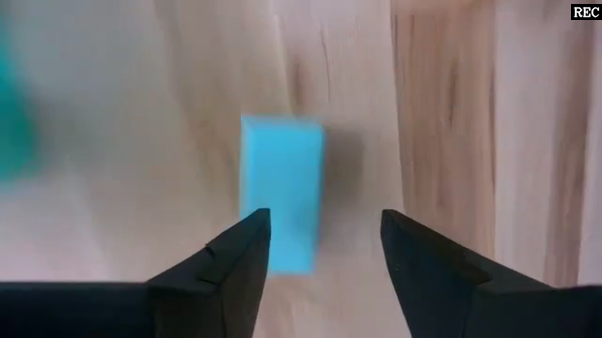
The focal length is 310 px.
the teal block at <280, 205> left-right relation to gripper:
Left
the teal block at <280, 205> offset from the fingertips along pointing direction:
1.0cm
